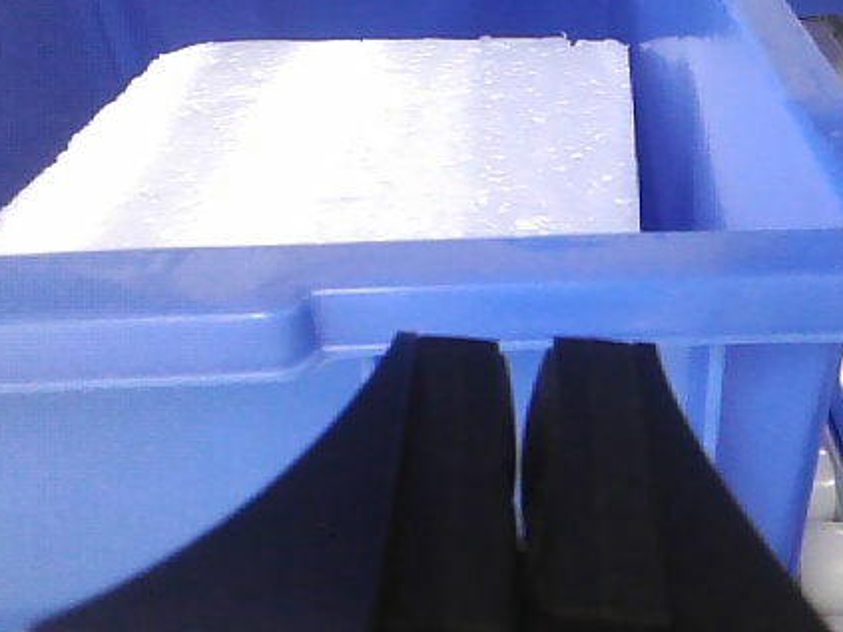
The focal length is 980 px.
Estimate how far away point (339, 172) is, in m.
0.390
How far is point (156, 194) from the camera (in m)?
0.377
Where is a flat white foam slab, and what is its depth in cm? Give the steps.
Location: (339, 144)
Opposite edges: (65, 150), (634, 129)
Size in pixels = √((634 - 65)² + (150 - 129)²) = 569 px
Actual size ≈ 23.6 cm
Depth = focal length × actual size / size in pixels = 980 × 23.6 / 569 = 40.6 cm
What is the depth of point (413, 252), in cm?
16.8
